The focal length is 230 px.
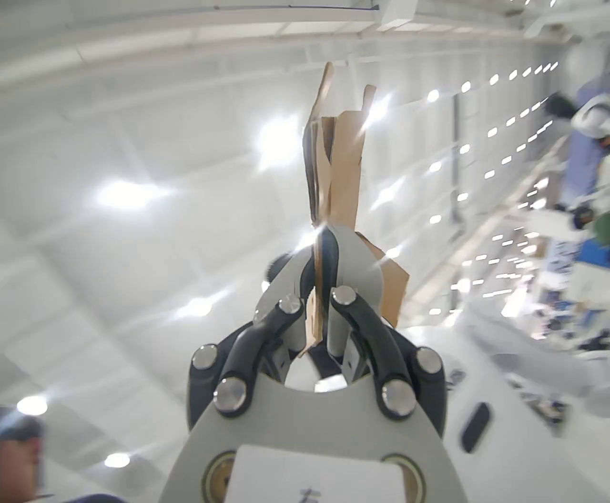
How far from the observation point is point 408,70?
442.7 centimetres

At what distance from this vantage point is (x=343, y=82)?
13.473 ft

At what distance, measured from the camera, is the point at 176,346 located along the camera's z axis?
12.674ft

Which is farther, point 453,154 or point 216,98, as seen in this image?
point 453,154

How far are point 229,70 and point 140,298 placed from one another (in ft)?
12.001

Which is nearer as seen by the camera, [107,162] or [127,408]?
[107,162]

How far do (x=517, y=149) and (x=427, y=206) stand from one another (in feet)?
10.828

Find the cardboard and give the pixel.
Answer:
(336, 176)

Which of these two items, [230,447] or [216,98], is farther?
[216,98]

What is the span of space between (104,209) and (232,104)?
2.315 meters

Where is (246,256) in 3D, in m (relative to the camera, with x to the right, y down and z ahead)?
(-1.157, 0.231, 4.050)

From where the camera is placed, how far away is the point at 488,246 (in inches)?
228.51

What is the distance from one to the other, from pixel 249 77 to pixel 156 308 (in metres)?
3.845

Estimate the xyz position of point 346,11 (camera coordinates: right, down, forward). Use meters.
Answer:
(0.509, -3.690, 3.472)

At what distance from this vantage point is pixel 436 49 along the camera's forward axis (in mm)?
4530

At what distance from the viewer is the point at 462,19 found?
168.08 inches

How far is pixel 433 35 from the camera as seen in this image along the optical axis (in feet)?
14.510

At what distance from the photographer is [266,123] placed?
364.3 centimetres
